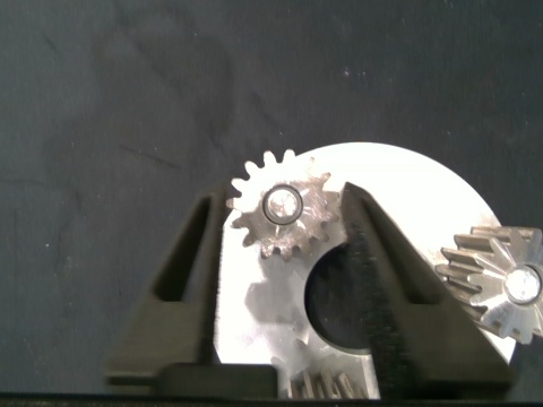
**Question:** What depth does the camera see the spot at (402, 54) at? Tell me briefly.
**Answer:** It's roughly 17.6 cm from the lens.

**Question:** How much distance lies between the spot at (71, 354) and the white disc at (410, 198), point to point? Tell me briefly.
**Answer:** That's roughly 17.2 cm.

**Question:** Hey, which is nearer the camera, the spot at (199, 348) or the spot at (487, 198)? Tell me briefly.
**Answer:** Pretty sure it's the spot at (199, 348).

**Question:** Estimate depth: the white disc at (410, 198). Tell me briefly.
**Answer:** Close to 16.4 cm.

**Question:** Tell me how far it is between the spot at (402, 54) and the spot at (199, 348). Tell me briefly.
**Answer:** Best guess: 16.4 cm.

**Question:** Looking at this photo, what's the depth of the spot at (71, 354)? Tell me briefly.
**Answer:** 16.8 cm or so.

**Question:** Depth of the spot at (457, 234) from the viewer? Tell me briefly.
**Answer:** 16.2 cm, roughly.

**Question:** Quick check: how far is the spot at (424, 36) from the spot at (487, 198)? Tell me briefly.
**Answer:** They're about 8.2 cm apart.

